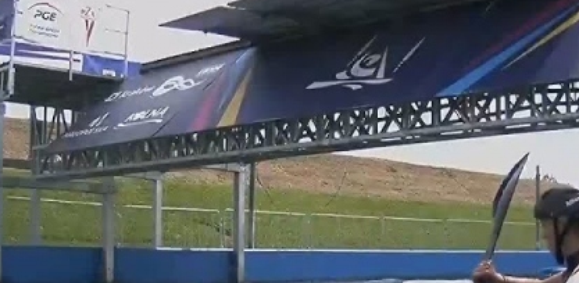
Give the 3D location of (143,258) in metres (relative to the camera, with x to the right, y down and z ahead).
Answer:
(-3.04, 2.45, 21.09)

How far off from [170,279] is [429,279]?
8.31m

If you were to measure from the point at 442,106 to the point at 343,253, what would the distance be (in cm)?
1166

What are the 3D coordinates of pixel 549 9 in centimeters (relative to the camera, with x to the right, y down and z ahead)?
(334, -170, 1296)

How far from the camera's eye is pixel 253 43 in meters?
17.8

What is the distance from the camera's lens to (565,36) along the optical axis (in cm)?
1232

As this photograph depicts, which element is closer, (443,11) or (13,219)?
(443,11)

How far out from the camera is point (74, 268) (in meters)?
20.3

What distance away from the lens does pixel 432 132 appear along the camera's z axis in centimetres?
1361

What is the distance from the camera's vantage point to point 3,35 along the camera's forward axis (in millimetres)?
19400

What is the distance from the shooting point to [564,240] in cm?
457

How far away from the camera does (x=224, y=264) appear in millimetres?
21974

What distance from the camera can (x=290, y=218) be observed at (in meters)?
24.7

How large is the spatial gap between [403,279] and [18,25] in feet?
39.2

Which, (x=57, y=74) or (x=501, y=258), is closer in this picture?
(x=57, y=74)

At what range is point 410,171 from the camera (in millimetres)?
59312

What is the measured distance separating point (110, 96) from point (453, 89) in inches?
374

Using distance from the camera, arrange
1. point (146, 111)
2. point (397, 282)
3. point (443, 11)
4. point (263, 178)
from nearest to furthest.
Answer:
point (443, 11) → point (146, 111) → point (397, 282) → point (263, 178)

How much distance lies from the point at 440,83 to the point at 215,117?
4690 mm

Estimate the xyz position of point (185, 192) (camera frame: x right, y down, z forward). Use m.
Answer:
(-4.46, 2.19, 43.49)

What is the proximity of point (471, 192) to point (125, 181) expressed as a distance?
117 ft

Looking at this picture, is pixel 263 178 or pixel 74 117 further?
pixel 263 178

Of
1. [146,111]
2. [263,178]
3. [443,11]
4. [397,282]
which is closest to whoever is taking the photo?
[443,11]
